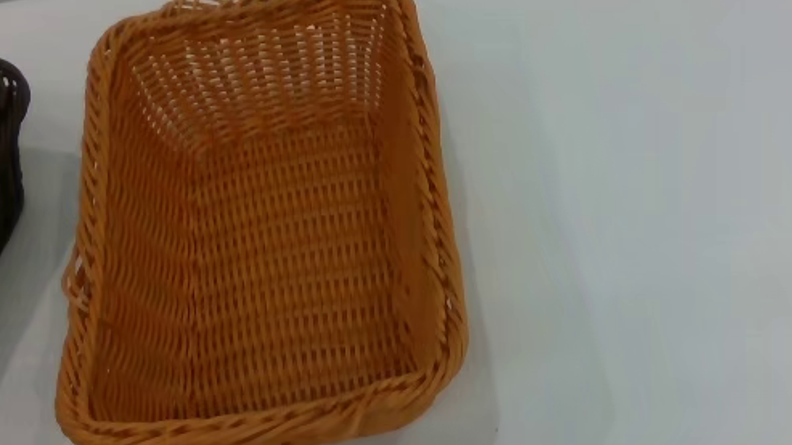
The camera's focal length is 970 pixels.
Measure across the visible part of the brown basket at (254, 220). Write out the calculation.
Real span ≈ 19.3 cm
Opposite edges: (77, 237), (448, 205)
Apparent span = sqrt((448 - 77)^2 + (237 - 205)^2) = 372 px
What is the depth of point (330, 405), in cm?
43.4
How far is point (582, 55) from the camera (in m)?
0.629
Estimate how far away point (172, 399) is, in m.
0.520
